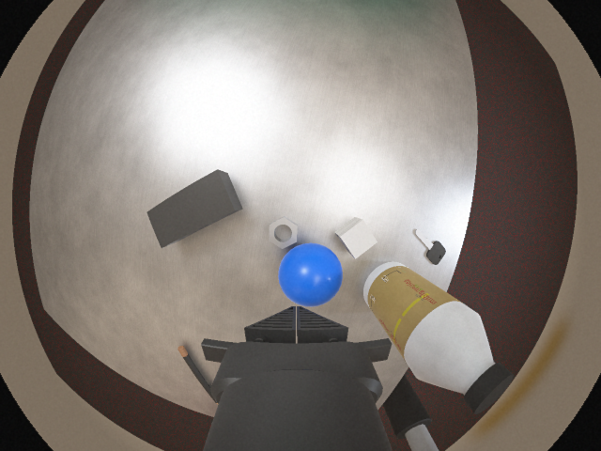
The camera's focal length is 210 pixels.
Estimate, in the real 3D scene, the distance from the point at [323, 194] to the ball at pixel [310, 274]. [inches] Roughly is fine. ~3 inches
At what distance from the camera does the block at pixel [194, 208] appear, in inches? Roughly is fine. ~7 inches
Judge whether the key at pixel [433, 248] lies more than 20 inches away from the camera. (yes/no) No
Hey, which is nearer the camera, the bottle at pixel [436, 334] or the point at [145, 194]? The bottle at pixel [436, 334]
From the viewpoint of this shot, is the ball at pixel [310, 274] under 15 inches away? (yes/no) Yes
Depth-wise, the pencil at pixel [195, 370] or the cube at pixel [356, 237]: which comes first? The cube
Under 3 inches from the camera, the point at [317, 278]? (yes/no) No
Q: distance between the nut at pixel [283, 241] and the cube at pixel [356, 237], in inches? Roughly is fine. ~3 inches
